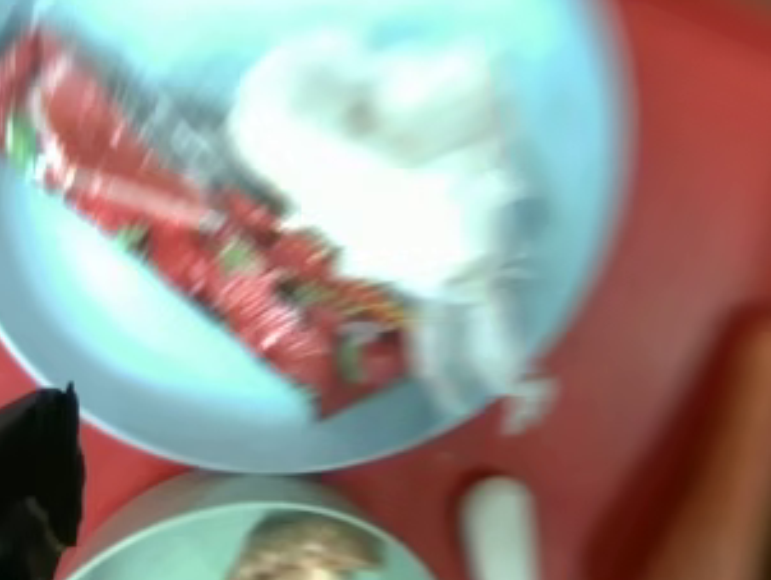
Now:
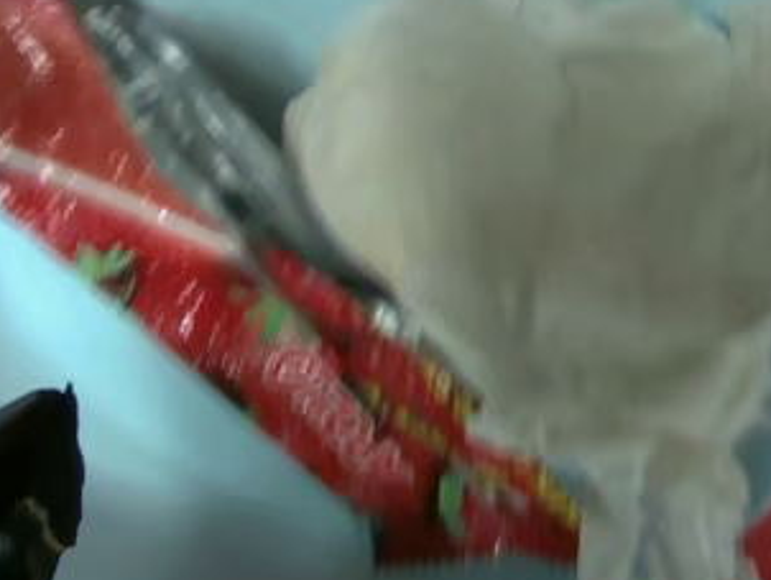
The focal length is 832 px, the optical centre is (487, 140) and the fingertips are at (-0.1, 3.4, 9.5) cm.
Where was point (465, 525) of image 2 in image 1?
[363, 377]
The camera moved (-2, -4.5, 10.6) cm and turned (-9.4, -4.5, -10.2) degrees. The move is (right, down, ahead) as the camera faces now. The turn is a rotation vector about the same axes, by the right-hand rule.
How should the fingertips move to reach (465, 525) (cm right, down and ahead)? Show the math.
Match in image 1: (363, 377)
Lens distortion: small
Corrected for the turn = (363, 377) rotated by (9.4, 4.5, 10.2) degrees = (405, 215)
Shift in y = 215 − 525 = -310 px
Pixels from centre = 215 − 140 = 75 px
Depth = (focal length × move down − pixels from centre × move ahead) ÷ shift = (832 × (-4.5) − 75 × 10.6) ÷ (-310) = (-3744 − 795) ÷ (-310) = -4539 ÷ (-310) = 14.6 cm
Right of the camera = (x − centre x) × depth ÷ focal length = (465 − 487) × 14.6 ÷ 832 = -0.4 cm
Down from the camera = (y − centre y) × depth ÷ focal length = (525 − 140) × 14.6 ÷ 832 = 6.8 cm
From the fingertips = (right, down, depth) − fingertips = (-0.4, 6.8, 14.6) − (-0.1, 3.4, 9.5) = (-0.3, 3.4, 5.1) cm
Between the fingers? no
